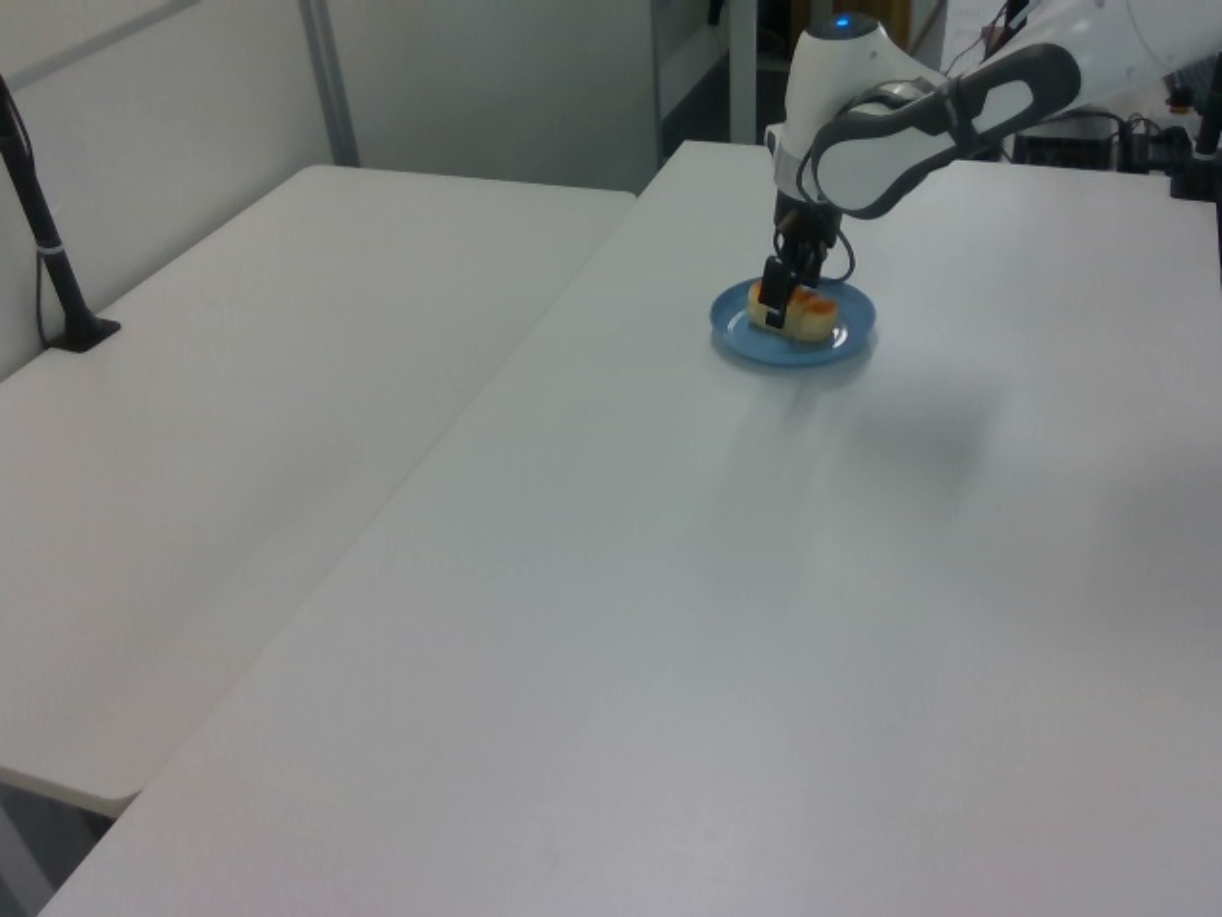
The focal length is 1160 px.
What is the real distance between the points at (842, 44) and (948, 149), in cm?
16.7
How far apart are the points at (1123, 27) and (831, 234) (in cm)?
39.9
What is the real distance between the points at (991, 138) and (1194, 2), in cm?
17.9
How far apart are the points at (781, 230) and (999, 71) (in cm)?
34.7
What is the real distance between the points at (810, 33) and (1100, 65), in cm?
29.0
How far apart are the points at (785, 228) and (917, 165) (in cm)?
24.5
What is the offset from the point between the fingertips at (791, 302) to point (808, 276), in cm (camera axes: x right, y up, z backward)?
2.3, 3.4, -1.7
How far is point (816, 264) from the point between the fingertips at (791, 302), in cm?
5.4
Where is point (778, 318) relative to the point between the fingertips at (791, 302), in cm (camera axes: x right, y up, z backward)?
-2.3, -2.4, 5.0
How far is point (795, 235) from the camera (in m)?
1.271
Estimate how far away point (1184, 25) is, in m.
0.896
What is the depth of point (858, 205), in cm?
108.9
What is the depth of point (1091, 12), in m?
0.934
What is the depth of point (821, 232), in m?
1.264
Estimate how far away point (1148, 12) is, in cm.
90.4
